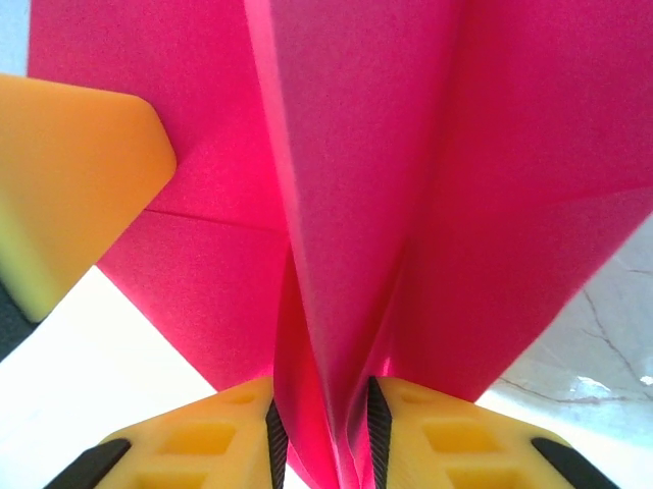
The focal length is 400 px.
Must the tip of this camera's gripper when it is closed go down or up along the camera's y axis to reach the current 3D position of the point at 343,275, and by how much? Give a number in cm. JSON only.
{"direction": "up", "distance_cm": 3.0}

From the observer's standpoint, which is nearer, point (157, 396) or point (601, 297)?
point (601, 297)

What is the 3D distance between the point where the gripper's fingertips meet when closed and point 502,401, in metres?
0.04

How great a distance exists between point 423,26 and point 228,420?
0.238 feet

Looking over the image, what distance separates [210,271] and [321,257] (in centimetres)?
3.5

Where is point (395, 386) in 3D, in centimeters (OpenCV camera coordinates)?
(1.5, 2.9, 8.2)

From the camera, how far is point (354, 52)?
0.05m

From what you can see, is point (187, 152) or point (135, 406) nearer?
point (187, 152)

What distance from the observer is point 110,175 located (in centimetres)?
6.5

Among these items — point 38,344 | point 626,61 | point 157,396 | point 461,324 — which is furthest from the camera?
point 38,344

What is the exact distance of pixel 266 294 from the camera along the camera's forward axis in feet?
0.30

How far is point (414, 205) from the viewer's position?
0.08 metres

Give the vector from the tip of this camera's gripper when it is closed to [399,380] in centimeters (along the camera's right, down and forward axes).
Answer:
(1.5, -0.6, -0.8)

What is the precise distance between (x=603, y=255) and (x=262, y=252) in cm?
6.8

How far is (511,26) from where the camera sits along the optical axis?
2.60 inches

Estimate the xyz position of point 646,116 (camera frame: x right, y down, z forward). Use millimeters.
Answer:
(54, -22, 66)

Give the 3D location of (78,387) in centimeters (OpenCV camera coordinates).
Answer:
(-11.7, 6.8, 19.0)

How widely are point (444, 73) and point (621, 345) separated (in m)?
0.07

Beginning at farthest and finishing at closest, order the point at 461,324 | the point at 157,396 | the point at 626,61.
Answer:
the point at 157,396
the point at 461,324
the point at 626,61

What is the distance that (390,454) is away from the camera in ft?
0.23

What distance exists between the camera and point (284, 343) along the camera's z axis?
0.08 m

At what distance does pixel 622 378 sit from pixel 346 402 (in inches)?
2.26

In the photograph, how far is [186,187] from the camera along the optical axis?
0.08 m

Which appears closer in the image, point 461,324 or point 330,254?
point 330,254

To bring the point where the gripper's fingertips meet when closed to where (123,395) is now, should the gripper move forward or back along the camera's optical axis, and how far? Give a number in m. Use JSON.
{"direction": "forward", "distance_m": 0.080}

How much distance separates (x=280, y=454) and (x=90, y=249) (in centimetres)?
5.5

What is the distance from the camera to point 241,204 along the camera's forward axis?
0.09 m
